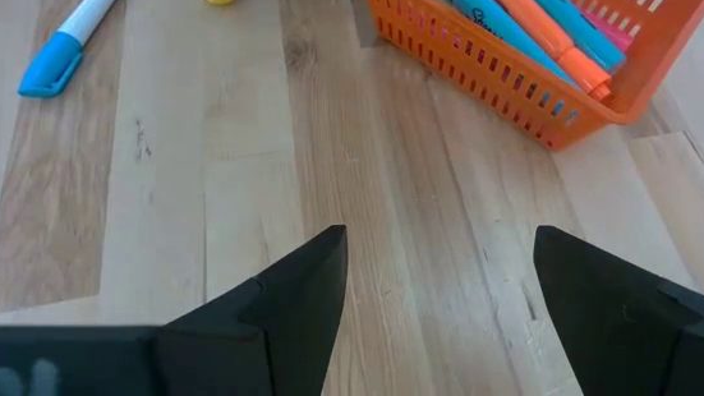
> Reading the scene left to right like a line of text, which comes first, the blue cap near x=59, y=58 or the blue marker near x=593, y=42?
The blue cap
> Would a rightward swipe starting at the blue cap near x=59, y=58, as seen by the camera, head toward the blue marker near x=593, y=42?
Yes
